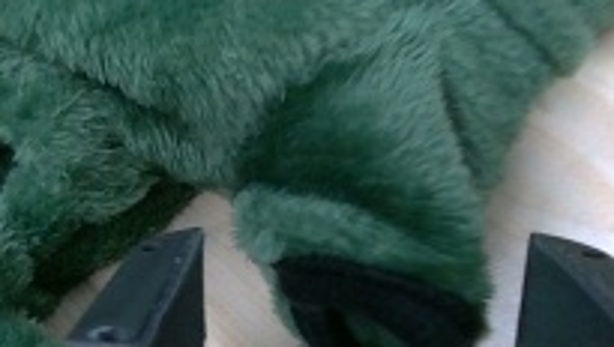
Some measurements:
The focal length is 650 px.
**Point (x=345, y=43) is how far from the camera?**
0.118 meters

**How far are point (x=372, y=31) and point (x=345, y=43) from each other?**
0.006 meters

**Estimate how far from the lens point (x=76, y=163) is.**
0.131 meters

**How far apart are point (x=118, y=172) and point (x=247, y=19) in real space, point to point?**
0.042 meters

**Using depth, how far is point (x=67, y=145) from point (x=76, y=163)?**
0.004 meters

